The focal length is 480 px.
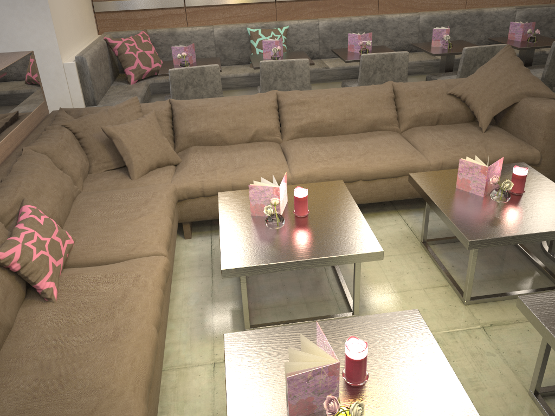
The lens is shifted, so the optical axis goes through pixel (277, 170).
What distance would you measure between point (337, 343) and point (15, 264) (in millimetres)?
1149

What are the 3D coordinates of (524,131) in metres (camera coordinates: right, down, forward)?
(1.52, -0.24, 2.95)

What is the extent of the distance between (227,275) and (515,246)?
167 cm

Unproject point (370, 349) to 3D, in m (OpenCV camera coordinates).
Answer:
(0.29, 0.55, 1.47)

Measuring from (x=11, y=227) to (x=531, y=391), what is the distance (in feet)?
6.90

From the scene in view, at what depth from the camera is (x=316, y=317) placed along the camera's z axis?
84.7 inches

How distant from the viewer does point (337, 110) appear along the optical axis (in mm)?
3083

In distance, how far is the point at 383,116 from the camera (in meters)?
3.14

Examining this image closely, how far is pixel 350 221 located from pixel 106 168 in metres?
1.48

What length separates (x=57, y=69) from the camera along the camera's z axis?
3.60 metres

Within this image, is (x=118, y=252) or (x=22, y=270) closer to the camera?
(x=22, y=270)

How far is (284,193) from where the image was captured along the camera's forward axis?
226 cm

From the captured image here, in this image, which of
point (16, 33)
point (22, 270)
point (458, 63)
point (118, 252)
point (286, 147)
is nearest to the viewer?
point (22, 270)

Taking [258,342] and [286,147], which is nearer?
[258,342]

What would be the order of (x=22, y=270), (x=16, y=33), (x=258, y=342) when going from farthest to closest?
(x=16, y=33), (x=22, y=270), (x=258, y=342)

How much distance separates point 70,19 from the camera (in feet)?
12.8

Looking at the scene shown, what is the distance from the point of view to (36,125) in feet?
9.72

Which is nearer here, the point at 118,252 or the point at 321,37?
the point at 118,252

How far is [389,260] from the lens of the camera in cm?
256

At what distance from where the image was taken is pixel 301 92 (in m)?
3.14

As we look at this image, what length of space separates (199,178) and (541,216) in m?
1.70

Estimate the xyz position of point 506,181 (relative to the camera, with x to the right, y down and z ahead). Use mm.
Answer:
(1041, 52, 2178)

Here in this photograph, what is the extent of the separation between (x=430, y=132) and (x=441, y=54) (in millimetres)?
1278
